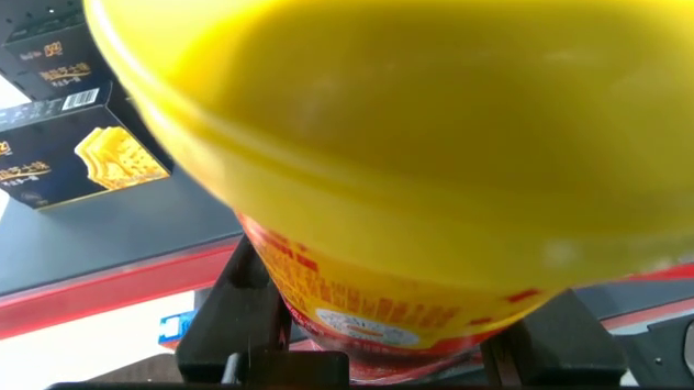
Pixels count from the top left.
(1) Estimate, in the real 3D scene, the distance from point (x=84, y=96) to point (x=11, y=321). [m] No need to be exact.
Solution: roughly 0.22 metres
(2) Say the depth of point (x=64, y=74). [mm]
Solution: roughly 406 millimetres
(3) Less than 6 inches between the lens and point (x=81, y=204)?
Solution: no
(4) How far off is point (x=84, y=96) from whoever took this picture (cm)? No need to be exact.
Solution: roughly 30 centimetres
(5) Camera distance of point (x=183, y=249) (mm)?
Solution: roughly 328 millimetres
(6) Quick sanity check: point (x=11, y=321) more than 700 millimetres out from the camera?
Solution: no
